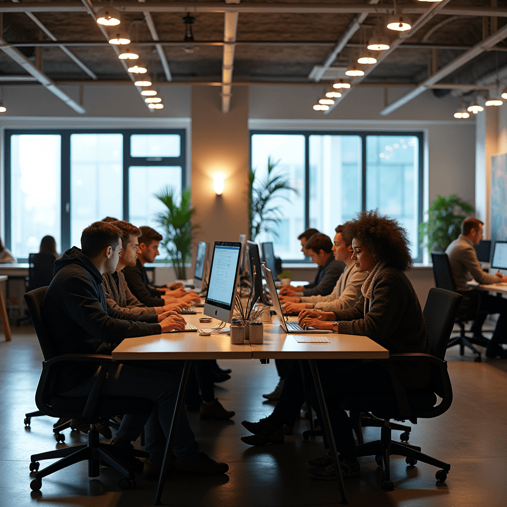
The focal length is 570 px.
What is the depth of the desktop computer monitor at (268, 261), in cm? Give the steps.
Edge pixels: (268, 242), (274, 280)
Real size ≈ 38.4 cm
Apparent size = √((274 − 268)² + (280 − 242)²) = 38 px
Distance from the camera = focal length × real size ÷ apparent size = 570 × 38.4 ÷ 38 = 576.0 cm
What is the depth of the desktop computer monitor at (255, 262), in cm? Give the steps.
Edge pixels: (250, 241), (260, 302)
Real size ≈ 39.8 cm
Apparent size = √((260 − 250)² + (302 − 241)²) = 62 px
Distance from the camera = focal length × real size ÷ apparent size = 570 × 39.8 ÷ 62 = 365.9 cm
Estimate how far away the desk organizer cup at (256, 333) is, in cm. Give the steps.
Edge pixels: (256, 321), (256, 343)
Real size ≈ 10.7 cm
Apparent size = 343 − 321 = 22 px
Distance from the camera = focal length × real size ÷ apparent size = 570 × 10.7 ÷ 22 = 277.2 cm
